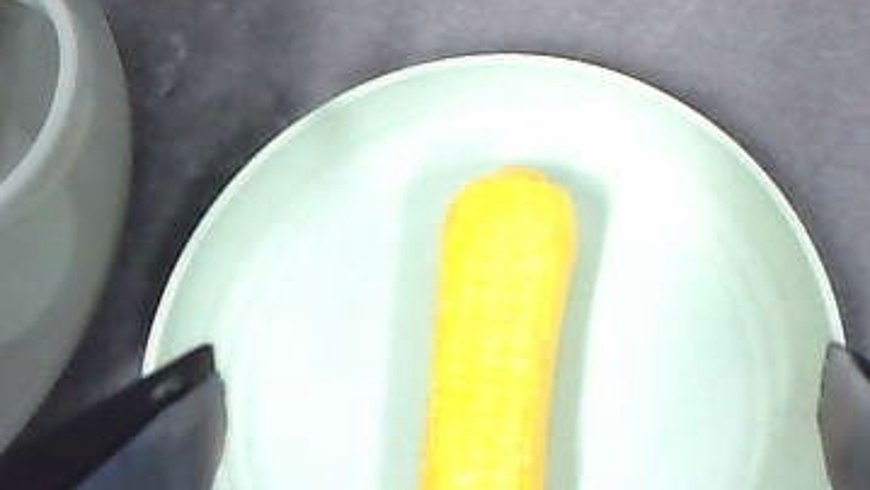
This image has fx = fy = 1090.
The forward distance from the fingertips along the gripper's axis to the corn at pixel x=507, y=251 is 0.164 m.
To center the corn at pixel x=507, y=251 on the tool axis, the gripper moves 0.004 m left and 0.063 m down.
